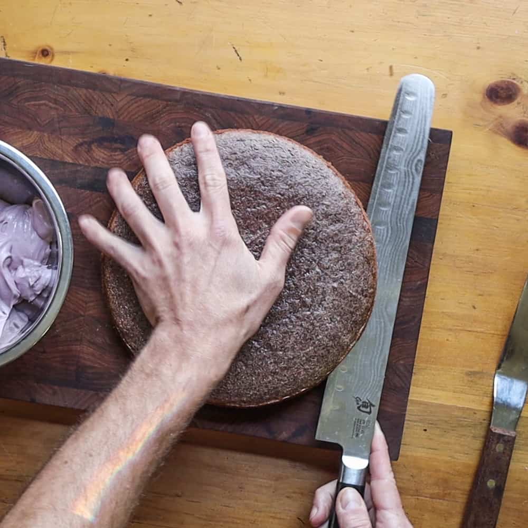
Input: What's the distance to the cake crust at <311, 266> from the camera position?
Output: Approx. 74.4 centimeters.
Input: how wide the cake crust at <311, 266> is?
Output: Approx. 21.7 centimeters.
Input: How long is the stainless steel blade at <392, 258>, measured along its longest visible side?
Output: Approx. 34.1 centimeters.
